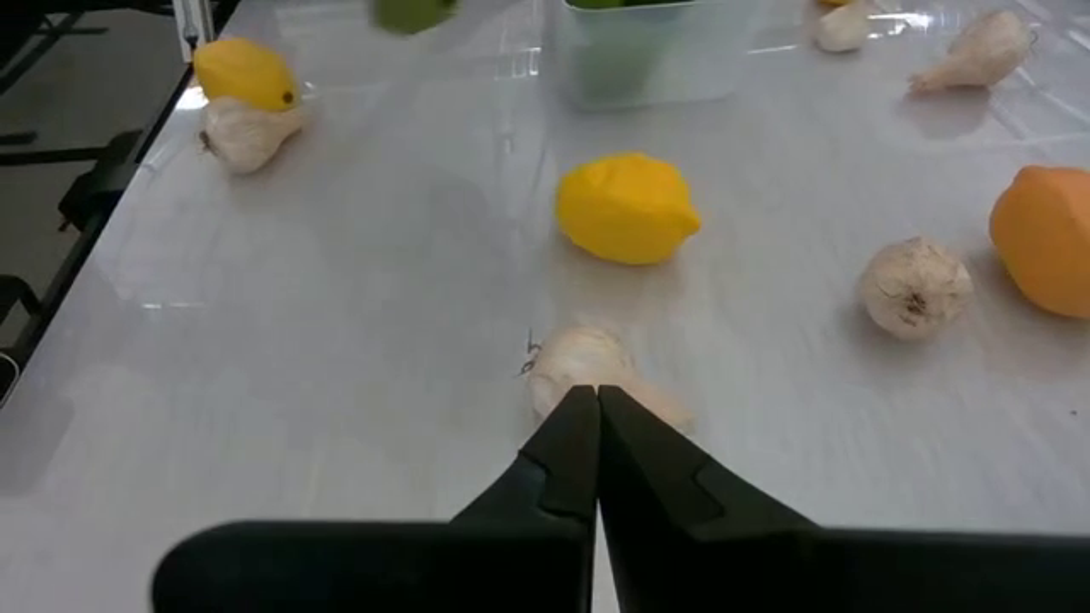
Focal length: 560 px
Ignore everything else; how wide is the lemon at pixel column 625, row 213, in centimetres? I'd put it at 6.0 cm.
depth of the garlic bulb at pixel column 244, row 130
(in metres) Depth: 0.306 m.
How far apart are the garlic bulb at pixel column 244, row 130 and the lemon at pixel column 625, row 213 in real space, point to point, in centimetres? Roughly 22.0 cm in a straight line.
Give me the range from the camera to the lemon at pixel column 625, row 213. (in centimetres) It's about 24.7 cm away.
